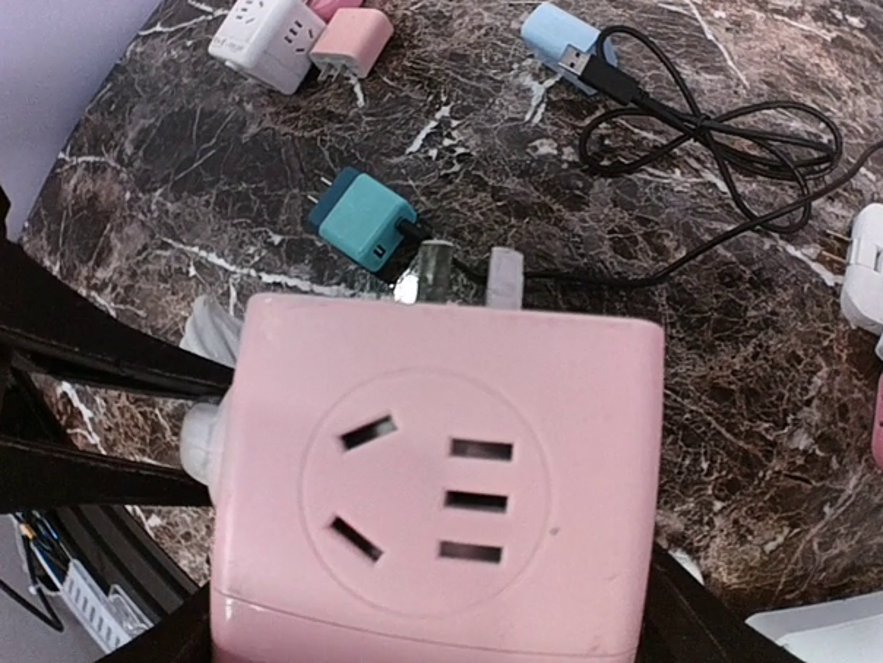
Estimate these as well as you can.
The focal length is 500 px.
To set a cup down as far from the plug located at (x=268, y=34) as possible, which side of the image should it go on, left or right?
right
Which direction, right or left as seen by the camera, moves the small pink adapter located at (x=433, y=488) horizontally farther from the plug?
right
In the camera image, with column numbers increasing leftward, does the teal adapter located at (x=358, y=212) have a larger or smaller column number than the gripper?
larger
Would a camera move just long enough to touch the plug be too short to touch the small pink adapter located at (x=433, y=488)?
no
If the photo is cropped starting at the upper edge, would the plug be removed before the teal adapter located at (x=358, y=212)?
yes
Were the two exactly the same model, which would appear tinier in this gripper's view, the plug or the small pink adapter located at (x=433, y=488)?
the plug
